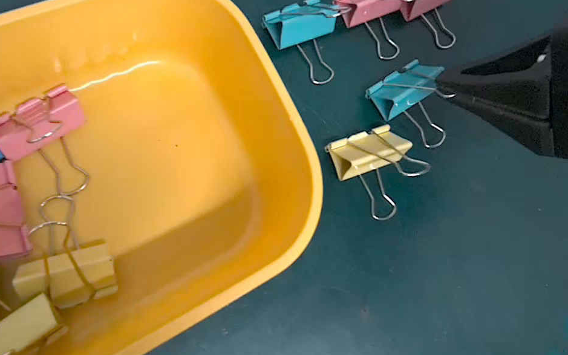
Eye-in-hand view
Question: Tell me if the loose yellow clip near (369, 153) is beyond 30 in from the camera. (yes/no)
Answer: No.

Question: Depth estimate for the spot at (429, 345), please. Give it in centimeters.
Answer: 28.1 cm.

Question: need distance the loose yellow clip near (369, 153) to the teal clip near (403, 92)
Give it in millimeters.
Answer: 53 mm.

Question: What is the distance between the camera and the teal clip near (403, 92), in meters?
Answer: 0.308 m.

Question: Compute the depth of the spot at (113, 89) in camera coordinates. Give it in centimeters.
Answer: 24.6 cm.

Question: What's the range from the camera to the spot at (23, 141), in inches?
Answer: 8.1 in.

